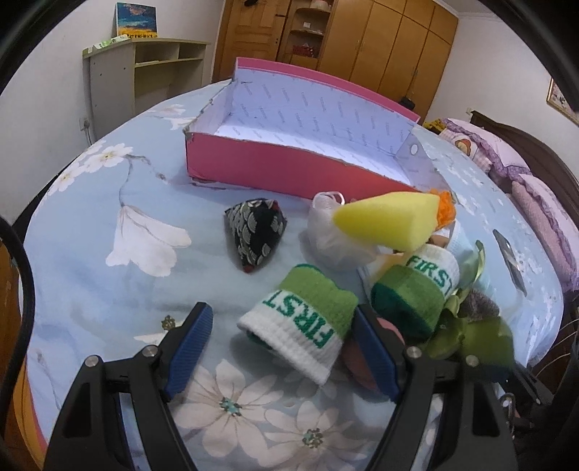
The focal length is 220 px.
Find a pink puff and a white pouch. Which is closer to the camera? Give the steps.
Pink puff: pixel (353, 357), depth ≈ 10.5 cm
White pouch: pixel (336, 249), depth ≈ 14.5 cm
Depths: 10.5 < 14.5
Answer: pink puff
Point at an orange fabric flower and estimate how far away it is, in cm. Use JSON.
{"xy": [447, 211], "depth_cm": 13.9}
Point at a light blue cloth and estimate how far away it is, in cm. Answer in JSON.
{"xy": [127, 242], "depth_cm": 12.8}
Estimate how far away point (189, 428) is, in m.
0.07
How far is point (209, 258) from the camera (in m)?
0.14
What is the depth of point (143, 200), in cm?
15.3
